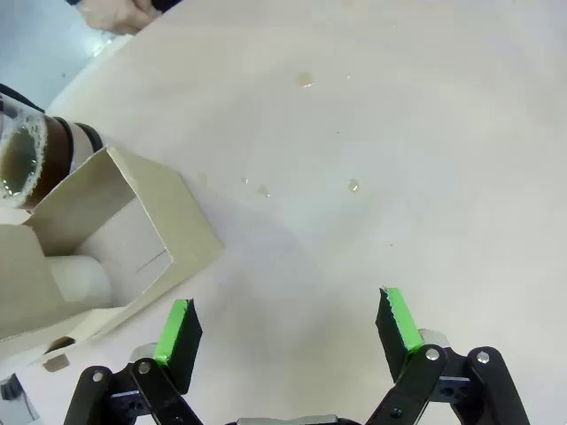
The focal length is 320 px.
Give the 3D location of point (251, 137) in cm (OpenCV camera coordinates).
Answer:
(-2.6, -6.4, 25.3)

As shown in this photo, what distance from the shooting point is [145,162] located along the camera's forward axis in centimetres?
20.0

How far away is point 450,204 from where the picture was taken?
23.0 cm

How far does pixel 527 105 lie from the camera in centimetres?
22.3

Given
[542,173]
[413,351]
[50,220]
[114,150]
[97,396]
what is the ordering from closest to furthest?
1. [97,396]
2. [413,351]
3. [114,150]
4. [50,220]
5. [542,173]

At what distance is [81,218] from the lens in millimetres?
225

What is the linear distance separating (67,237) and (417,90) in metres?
0.325

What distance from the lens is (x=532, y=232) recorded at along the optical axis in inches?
8.57

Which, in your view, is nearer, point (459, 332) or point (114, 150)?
point (114, 150)

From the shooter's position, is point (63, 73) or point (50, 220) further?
point (63, 73)

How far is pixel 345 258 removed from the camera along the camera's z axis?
0.238 m

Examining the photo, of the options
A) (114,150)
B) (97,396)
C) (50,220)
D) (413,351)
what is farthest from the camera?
(50,220)

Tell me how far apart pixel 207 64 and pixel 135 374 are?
259 mm

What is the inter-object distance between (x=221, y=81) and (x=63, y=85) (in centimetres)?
161.2

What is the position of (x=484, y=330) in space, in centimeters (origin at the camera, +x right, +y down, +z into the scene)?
(16.7, 9.4, 21.9)

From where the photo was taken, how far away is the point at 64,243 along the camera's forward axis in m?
0.239

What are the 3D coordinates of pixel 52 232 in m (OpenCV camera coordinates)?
(-0.183, 0.012, 0.209)

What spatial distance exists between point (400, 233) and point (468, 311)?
8.8 cm

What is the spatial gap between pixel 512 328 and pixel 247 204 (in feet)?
0.823

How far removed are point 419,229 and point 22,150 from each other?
0.300 m

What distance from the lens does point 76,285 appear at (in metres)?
0.213

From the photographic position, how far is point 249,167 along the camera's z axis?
0.252m

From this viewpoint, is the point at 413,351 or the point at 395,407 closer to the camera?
the point at 395,407
